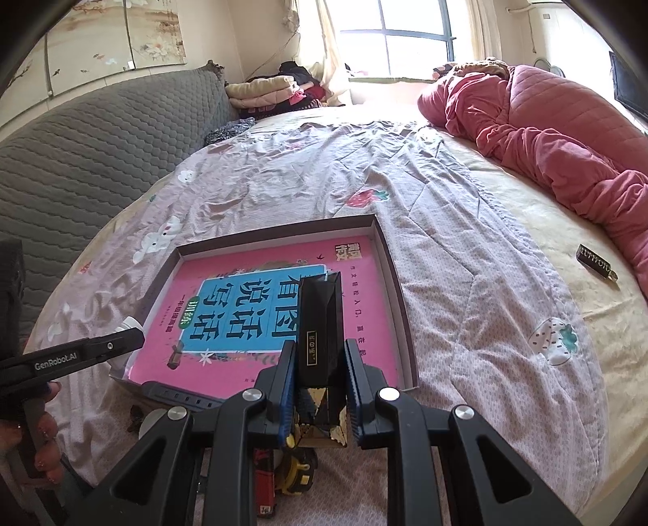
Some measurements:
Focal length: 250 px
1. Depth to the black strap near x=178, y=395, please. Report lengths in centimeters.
around 12.9 cm
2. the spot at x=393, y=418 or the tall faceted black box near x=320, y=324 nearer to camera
the spot at x=393, y=418
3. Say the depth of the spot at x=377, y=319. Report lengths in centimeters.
around 22.9 cm
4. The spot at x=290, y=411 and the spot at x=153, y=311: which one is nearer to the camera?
the spot at x=290, y=411
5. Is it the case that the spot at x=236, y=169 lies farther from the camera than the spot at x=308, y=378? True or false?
true
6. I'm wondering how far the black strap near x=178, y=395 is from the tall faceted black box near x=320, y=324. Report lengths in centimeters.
around 10.8 cm
